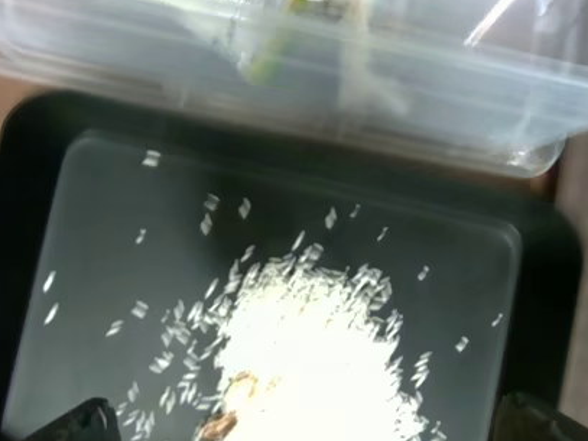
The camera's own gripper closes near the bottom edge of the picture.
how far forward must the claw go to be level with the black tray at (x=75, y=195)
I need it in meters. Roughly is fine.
0.15
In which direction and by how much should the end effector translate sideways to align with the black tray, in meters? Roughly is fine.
0.11 left
